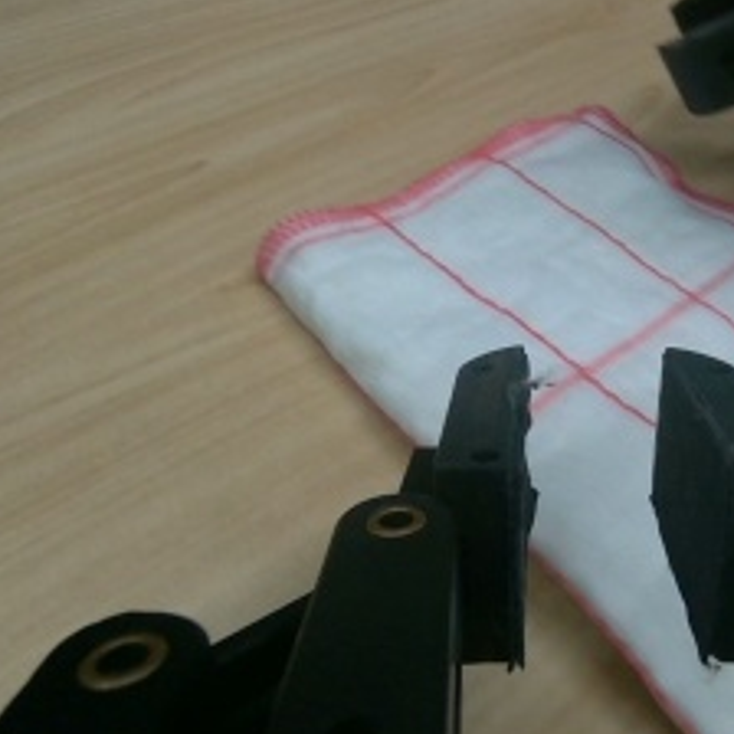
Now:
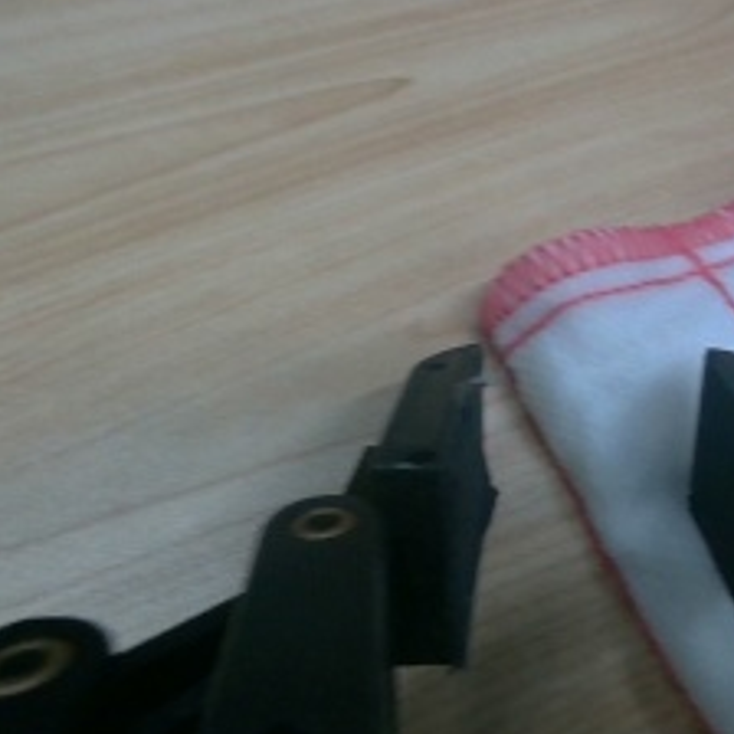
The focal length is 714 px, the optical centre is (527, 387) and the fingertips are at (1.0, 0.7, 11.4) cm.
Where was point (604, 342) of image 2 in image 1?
[328, 267]
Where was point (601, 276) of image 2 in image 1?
[317, 231]
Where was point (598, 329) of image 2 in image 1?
[320, 259]
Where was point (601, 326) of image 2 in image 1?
[322, 257]
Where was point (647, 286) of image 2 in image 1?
[346, 233]
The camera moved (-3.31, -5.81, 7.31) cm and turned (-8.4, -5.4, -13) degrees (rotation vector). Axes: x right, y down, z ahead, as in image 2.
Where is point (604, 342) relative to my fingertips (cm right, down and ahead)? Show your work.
Match in image 1: (328, 267)
Lens distortion: small
Corrected for the turn = (328, 267) rotated by (8.4, 5.4, 13) degrees = (436, 125)
Disparity in y = 125 - 342 = -217 px
Pixels from centre = 125 - 387 = -262 px
Depth = (focal length * move down - pixels from centre * move ahead) / disparity = (714 * (-5.81) - (-262) * 7.31) / (-217) = (-4148.34 - (-1915.22)) / (-217) = -2233.12 / (-217) = 10.3 cm
Right of the camera = (x - centre x) * depth / focal length = (604 - 527) * 10.3 / 714 = 1.1 cm
Down from the camera = (y - centre y) * depth / focal length = (342 - 387) * 10.3 / 714 = -0.6 cm
Offset = (right, down, depth) - fingertips = (1.1, -0.6, 10.3) - (1.0, 0.7, 11.4) = (0.1, -1.3, -1.1) cm
Between the fingers? maybe
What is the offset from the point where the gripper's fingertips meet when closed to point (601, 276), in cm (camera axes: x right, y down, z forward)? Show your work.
Match in image 1: (317, 231)
Lens distortion: small
Corrected for the turn = (317, 231) rotated by (8.4, 5.4, 13) degrees = (433, 85)
Disparity in y = 85 - 276 = -191 px
Pixels from centre = 85 - 387 = -302 px
Depth = (focal length * move down - pixels from centre * move ahead) / disparity = (714 * (-5.81) - (-302) * 7.31) / (-191) = (-4148.34 - (-2207.62)) / (-191) = -1940.72 / (-191) = 10.2 cm
Right of the camera = (x - centre x) * depth / focal length = (601 - 527) * 10.2 / 714 = 1.1 cm
Down from the camera = (y - centre y) * depth / focal length = (276 - 387) * 10.2 / 714 = -1.6 cm
Offset = (right, down, depth) - fingertips = (1.1, -1.6, 10.2) - (1.0, 0.7, 11.4) = (0.1, -2.3, -1.2) cm
Between the fingers? no
